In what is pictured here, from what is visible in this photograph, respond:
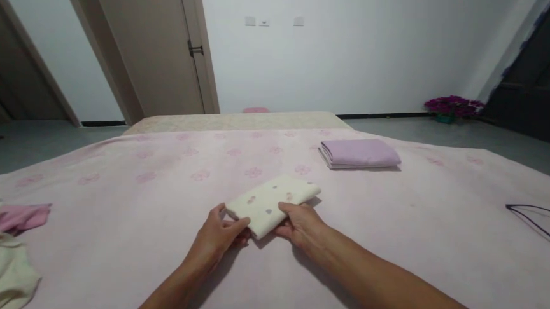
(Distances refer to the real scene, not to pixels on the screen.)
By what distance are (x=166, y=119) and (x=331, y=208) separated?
0.954 meters

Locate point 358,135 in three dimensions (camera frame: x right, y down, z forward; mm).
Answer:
(358, -107, 840)

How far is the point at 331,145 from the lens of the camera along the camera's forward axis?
63.9 centimetres

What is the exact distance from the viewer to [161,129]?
2.946ft

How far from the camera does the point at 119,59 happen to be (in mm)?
1667

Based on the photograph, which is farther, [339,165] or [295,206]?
[339,165]

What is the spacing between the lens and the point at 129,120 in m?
2.040

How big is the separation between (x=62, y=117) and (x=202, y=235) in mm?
2602

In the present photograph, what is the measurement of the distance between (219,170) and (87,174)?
38.1 cm

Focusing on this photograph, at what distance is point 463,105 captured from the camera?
2.006 m

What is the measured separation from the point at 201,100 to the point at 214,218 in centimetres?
199.5

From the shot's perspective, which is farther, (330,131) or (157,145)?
(330,131)

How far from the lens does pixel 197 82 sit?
74.70 inches

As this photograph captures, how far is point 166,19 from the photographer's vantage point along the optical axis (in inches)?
55.05

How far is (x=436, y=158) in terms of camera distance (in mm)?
693

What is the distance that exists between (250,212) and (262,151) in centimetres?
31.3

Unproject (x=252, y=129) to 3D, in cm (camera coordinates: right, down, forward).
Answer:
(-9.8, -15.0, 87.3)

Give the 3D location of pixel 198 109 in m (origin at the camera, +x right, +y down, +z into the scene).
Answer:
(-0.840, -0.650, 2.131)

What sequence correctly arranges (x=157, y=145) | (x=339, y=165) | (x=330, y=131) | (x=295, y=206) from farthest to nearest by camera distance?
(x=330, y=131), (x=157, y=145), (x=339, y=165), (x=295, y=206)

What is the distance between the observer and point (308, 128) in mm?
889

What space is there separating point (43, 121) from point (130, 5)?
1.653 metres

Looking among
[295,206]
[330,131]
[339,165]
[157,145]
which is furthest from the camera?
[330,131]

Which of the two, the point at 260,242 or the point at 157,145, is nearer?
the point at 260,242
